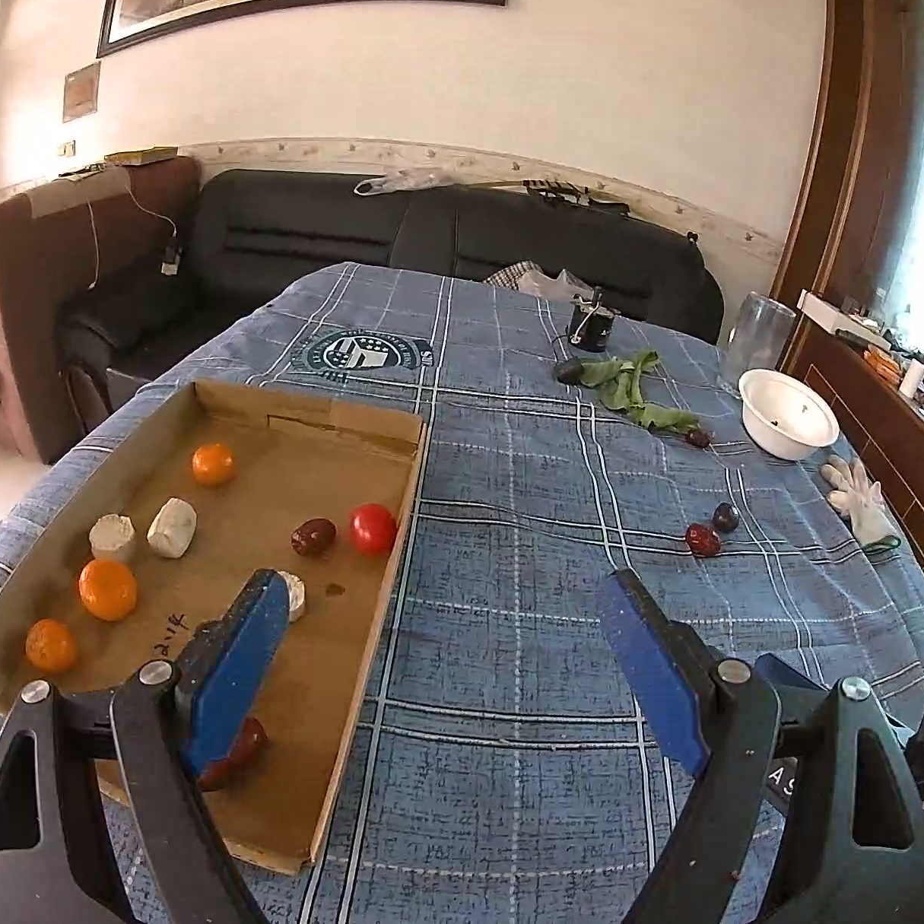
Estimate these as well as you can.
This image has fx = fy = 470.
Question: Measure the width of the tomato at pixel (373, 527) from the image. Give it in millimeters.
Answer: 28 millimeters.

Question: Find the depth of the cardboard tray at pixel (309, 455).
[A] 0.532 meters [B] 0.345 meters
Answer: B

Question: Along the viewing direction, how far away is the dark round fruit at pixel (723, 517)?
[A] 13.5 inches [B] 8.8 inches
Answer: A

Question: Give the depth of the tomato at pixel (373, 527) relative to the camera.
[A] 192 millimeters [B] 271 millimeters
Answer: B

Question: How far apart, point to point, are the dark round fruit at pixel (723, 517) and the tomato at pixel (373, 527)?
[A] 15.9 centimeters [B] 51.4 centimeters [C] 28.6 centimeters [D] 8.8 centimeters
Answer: C

